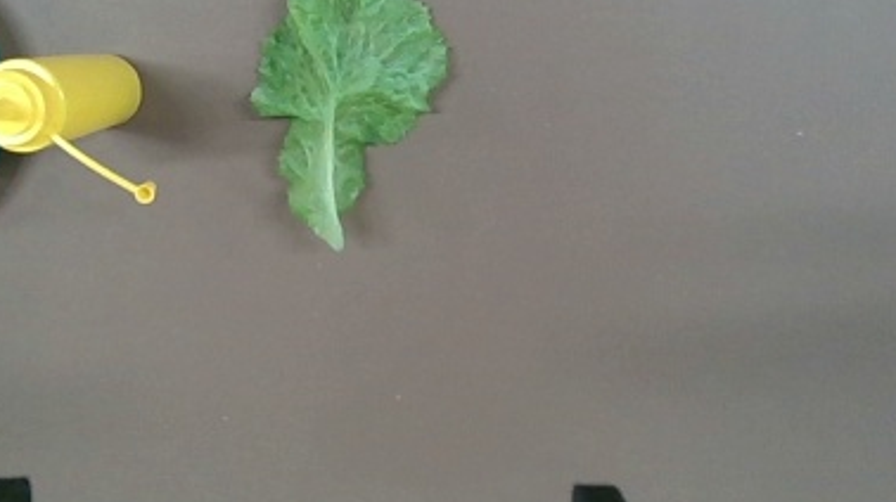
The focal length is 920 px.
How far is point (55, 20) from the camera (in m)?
0.597
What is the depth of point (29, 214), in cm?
61.9
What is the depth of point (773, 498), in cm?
61.8
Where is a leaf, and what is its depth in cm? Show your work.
Location: (356, 60)
Opposite edges: (262, 50), (402, 139)
Size in pixels = √((402 − 262)² + (139 − 50)²) = 166 px
Actual size ≈ 10.6 cm
Distance = focal length × actual size / size in pixels = 920 × 10.6 / 166 = 58.7 cm
